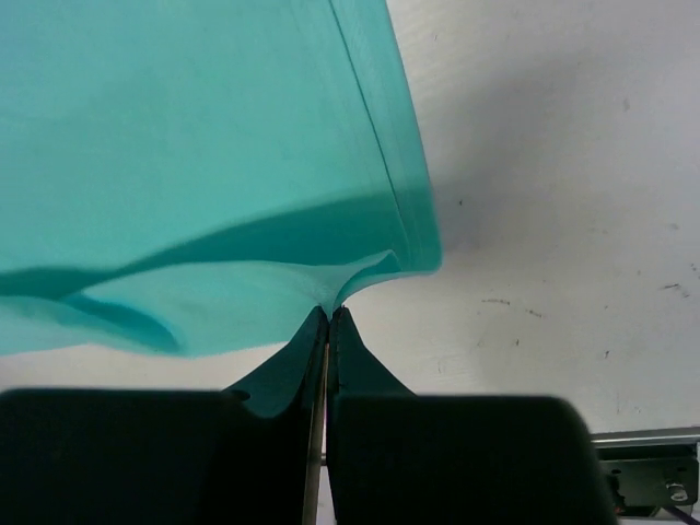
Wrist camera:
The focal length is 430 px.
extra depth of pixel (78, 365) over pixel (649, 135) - 18.9 centimetres
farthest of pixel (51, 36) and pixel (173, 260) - pixel (173, 260)
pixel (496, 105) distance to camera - 17.5 centimetres
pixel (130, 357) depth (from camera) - 33.9 centimetres
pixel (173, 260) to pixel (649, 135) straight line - 25.1 centimetres
